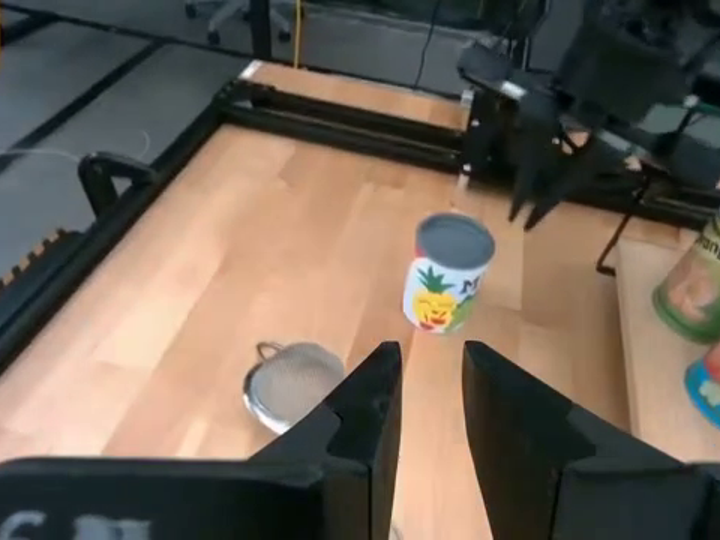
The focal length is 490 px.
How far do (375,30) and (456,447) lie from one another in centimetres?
297.1

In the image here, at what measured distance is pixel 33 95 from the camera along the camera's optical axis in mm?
2233

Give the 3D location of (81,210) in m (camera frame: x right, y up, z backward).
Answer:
(-0.984, 0.209, -1.763)

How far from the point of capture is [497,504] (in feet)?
0.261

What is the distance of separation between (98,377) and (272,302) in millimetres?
145

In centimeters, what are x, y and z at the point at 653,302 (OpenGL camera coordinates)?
(25.6, -2.8, -40.8)

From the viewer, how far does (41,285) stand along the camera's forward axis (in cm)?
40.6

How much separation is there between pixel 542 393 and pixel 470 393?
1.9 cm

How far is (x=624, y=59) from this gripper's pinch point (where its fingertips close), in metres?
0.242

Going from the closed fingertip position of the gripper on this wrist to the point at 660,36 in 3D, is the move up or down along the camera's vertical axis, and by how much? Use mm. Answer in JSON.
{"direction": "up", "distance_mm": 155}

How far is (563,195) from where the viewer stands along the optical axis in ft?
1.124

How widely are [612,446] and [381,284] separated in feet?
1.319

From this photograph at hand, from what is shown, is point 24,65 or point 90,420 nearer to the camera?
point 90,420

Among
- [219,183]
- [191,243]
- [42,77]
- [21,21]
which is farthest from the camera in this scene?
[21,21]

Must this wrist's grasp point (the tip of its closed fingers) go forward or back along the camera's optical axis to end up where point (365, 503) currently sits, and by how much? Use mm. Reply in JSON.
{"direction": "back", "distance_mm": 55}

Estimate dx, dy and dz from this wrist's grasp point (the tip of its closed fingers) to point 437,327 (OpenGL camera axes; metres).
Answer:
(0.052, -0.030, -0.312)

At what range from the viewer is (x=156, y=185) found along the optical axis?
511 millimetres

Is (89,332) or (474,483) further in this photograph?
(89,332)

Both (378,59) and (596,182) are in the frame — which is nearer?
(596,182)

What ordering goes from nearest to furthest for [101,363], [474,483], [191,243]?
[474,483] → [101,363] → [191,243]

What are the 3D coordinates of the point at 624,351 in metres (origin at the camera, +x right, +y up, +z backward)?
(0.218, -0.067, -0.387)

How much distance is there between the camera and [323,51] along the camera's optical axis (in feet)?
8.645

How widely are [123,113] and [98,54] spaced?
2.002ft

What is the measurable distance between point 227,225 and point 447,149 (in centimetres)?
28.4

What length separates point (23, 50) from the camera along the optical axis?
2.514 metres

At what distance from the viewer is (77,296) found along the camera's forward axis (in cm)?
42.6

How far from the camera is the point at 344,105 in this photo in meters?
0.641
